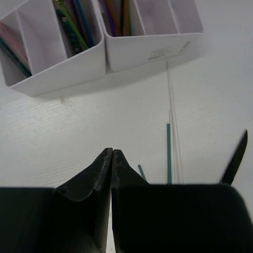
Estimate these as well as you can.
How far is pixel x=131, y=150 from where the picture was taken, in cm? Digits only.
35.3
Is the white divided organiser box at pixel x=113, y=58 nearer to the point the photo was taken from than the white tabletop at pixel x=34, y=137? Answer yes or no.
yes
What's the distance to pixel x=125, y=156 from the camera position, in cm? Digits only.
35.2
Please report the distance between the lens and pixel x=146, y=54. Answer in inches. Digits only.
12.3
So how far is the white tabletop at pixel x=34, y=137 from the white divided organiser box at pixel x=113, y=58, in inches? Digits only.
7.4
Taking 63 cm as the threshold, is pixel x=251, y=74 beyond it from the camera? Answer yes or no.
no
